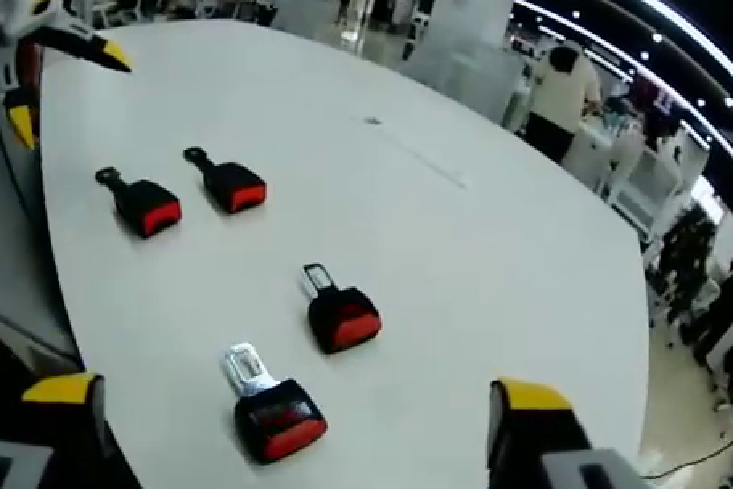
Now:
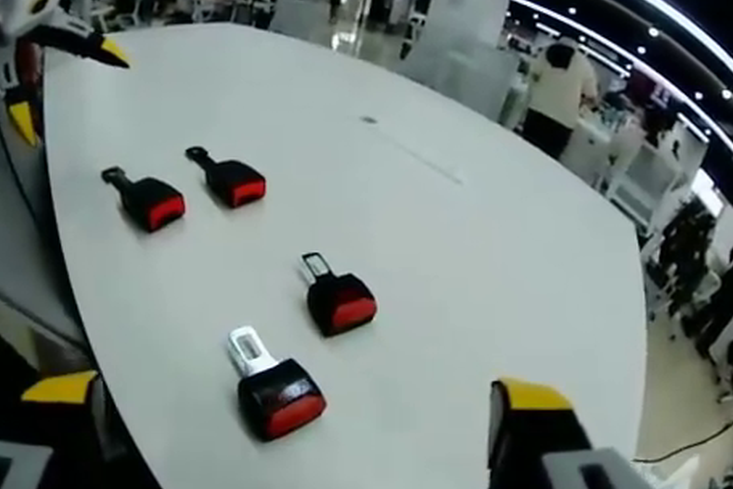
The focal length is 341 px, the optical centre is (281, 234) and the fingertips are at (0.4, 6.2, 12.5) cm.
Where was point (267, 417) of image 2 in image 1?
[266, 440]
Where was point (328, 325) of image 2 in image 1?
[330, 342]
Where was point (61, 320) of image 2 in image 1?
[51, 333]
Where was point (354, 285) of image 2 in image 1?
[358, 300]
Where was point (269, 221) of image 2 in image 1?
[269, 226]
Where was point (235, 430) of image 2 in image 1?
[232, 452]
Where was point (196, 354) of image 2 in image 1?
[192, 371]
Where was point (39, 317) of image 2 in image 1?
[27, 330]
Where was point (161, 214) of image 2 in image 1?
[156, 220]
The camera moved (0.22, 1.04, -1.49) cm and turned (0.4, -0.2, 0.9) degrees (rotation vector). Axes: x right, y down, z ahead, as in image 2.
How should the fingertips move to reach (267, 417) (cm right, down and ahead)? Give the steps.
Same point in image 1: (266, 440)
Lens distortion: too large to triangulate
Estimated depth: about 19.5 cm
Right of the camera: about -0.9 cm
Down from the camera: about 11.7 cm
Offset = (right, down, depth) - fingertips = (-0.9, 11.7, 19.5) - (0.4, 6.2, 12.5) = (-1.3, 5.5, 7.0) cm
Would the fingertips close on that exact spot? no
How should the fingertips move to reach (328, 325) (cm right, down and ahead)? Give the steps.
Same point in image 1: (330, 342)
Lens distortion: small
Without the rotation = (330, 342) rotated by (-0.4, 0.2, -0.9) degrees = (333, 344)
Parallax in y = 344 - 325 = 19 px
Pixels from centre = 344 - 234 = 110 px
Depth = (focal length * move down - pixels from centre * move ahead) / parallax = (341 * 1.04 - 110 * (-1.49)) / 19 = (354.64 - (-163.9)) / 19 = 518.54 / 19 = 27.3 cm
Right of the camera: about 3.9 cm
Down from the camera: about 7.6 cm
Offset = (right, down, depth) - fingertips = (3.9, 7.6, 27.3) - (0.4, 6.2, 12.5) = (3.5, 1.4, 14.8) cm
Would the fingertips close on that exact spot? no
